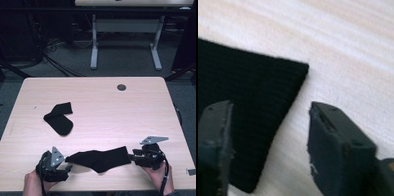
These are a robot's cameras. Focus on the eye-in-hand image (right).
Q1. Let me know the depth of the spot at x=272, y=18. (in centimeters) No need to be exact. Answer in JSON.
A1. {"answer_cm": 18}

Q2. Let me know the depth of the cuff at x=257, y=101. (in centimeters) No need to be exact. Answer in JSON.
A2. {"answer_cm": 14}

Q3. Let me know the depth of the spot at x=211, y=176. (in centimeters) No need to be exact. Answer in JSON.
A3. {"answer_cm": 7}

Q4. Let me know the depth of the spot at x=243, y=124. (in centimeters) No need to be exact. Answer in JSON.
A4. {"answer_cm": 13}

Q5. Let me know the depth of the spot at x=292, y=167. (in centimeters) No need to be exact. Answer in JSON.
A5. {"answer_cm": 13}

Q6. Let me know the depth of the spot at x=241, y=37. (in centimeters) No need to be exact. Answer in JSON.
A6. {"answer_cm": 17}

